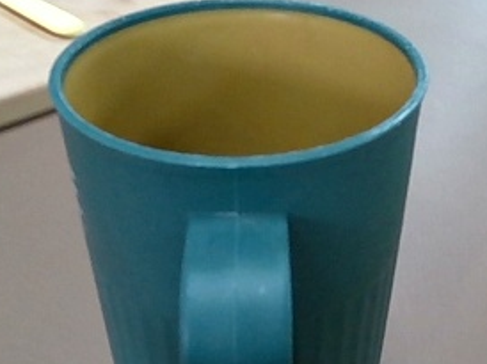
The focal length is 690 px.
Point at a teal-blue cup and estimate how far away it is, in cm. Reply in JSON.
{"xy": [240, 132], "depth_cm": 18.8}
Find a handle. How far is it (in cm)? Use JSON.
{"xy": [237, 318], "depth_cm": 10.6}
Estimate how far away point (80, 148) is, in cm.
12.8
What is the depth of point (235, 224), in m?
0.118
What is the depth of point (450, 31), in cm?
69.9
